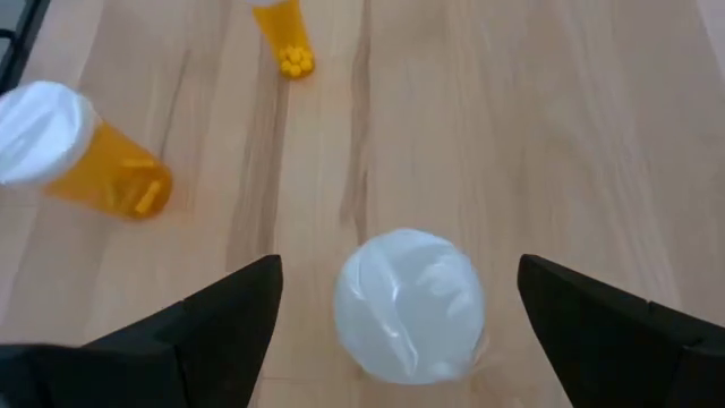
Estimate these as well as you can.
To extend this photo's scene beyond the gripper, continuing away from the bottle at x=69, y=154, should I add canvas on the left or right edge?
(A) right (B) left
A
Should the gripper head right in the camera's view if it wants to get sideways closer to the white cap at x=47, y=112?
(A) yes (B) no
B
